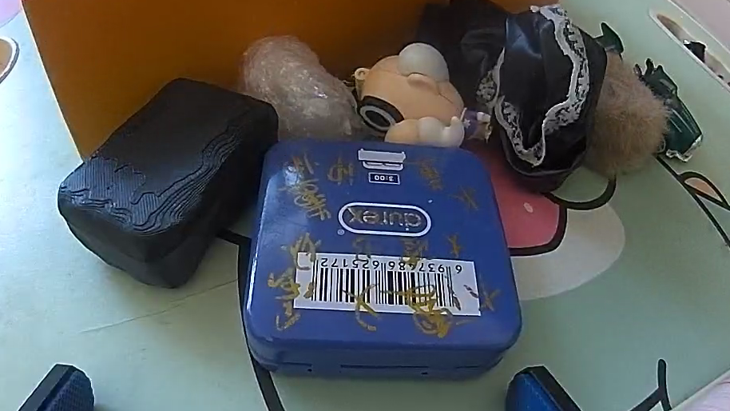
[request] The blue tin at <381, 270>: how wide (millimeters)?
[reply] 61 millimeters.
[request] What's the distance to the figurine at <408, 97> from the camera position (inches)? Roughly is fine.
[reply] 6 inches.
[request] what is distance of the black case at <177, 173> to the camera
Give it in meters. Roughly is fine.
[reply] 0.12 meters.
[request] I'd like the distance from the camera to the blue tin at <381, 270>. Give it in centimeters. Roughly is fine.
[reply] 11 centimeters.
